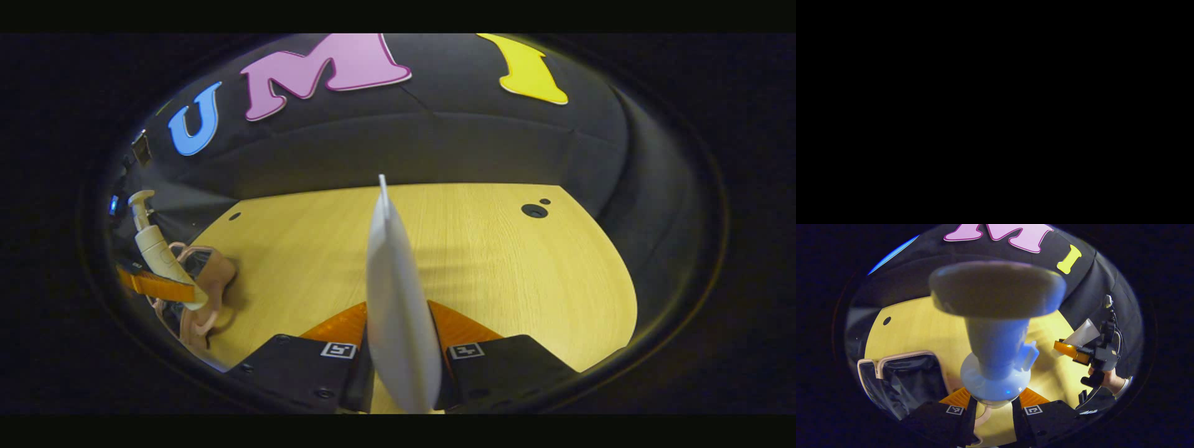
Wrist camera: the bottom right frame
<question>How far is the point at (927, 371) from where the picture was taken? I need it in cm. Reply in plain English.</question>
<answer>Roughly 20.0 cm from the viewpoint.</answer>
